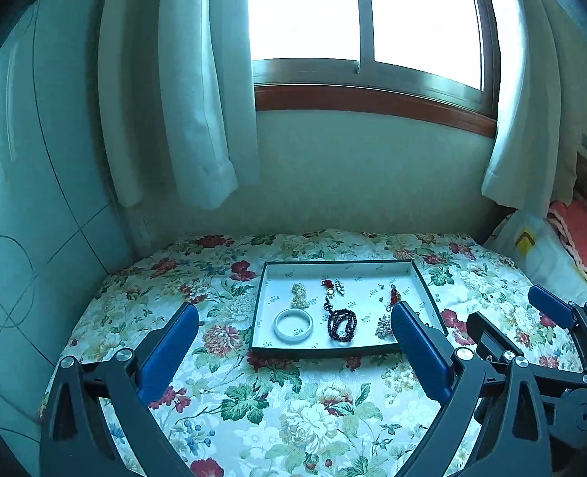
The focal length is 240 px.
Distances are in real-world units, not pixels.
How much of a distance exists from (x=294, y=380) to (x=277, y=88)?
0.634m

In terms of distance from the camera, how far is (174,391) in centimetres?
27.6

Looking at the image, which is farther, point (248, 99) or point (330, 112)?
point (330, 112)

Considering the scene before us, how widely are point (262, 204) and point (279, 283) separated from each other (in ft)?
0.945

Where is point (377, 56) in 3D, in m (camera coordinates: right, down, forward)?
(0.268, -0.588, 0.559)

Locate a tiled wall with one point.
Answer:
[35,221]

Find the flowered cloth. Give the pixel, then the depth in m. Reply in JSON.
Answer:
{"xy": [295, 413], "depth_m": 0.261}

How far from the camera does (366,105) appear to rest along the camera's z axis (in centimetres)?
53.9

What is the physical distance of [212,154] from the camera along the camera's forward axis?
439 millimetres

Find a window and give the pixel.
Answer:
[364,27]

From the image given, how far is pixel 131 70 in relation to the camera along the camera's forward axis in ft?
1.209

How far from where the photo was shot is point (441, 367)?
63mm

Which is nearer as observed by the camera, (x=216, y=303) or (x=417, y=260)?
(x=216, y=303)

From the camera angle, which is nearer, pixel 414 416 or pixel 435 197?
pixel 414 416

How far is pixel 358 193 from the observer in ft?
2.217

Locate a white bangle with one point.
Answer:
(293, 325)

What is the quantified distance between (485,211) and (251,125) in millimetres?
885

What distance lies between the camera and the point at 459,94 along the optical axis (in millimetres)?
574

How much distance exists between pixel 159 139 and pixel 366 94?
0.570 m

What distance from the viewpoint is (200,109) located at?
38.4cm

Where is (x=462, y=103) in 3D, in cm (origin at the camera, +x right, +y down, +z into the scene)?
(61.1, -49.1, 57.9)
